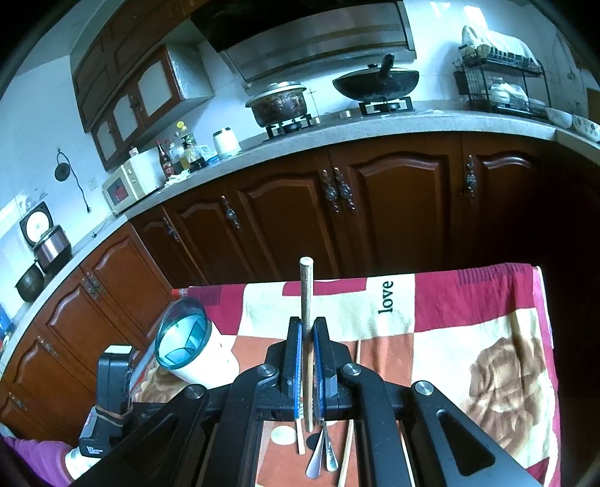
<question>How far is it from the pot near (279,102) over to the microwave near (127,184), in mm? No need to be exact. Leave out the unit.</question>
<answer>1133</answer>
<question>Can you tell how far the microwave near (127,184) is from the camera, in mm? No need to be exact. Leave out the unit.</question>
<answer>1107</answer>
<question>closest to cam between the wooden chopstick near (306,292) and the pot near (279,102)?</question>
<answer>wooden chopstick</answer>
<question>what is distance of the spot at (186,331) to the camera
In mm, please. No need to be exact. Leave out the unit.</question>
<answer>366</answer>
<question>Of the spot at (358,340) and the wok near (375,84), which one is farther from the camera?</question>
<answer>wok near (375,84)</answer>
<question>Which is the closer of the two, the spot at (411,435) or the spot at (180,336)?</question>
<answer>spot at (411,435)</answer>
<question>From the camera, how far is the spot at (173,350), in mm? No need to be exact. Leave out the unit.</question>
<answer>337</answer>
